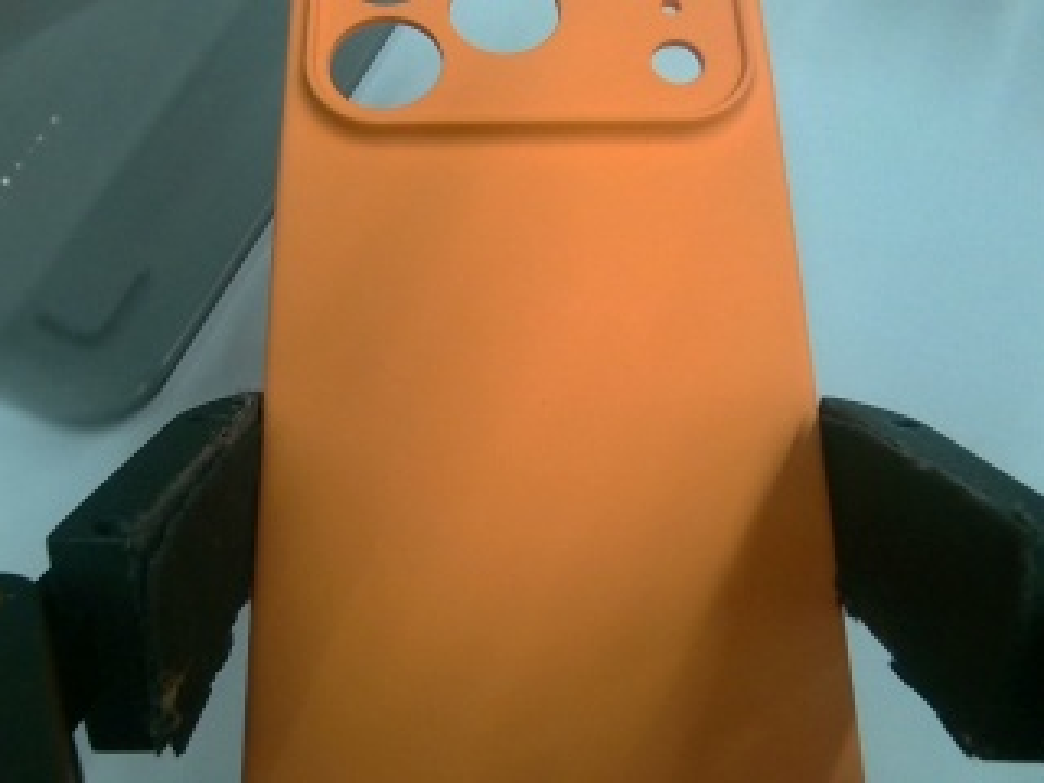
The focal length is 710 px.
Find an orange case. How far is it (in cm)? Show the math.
Pixel: (549, 614)
Endpoints: (269, 391), (813, 391)
Span in the image = 813 − 269 = 544 px
Physical span ≈ 6.7 cm
Depth = focal length × physical span ÷ span in the image = 710 × 6.7 ÷ 544 = 8.7 cm
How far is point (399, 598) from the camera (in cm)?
8.1
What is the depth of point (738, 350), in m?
0.089
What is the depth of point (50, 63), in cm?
19.0
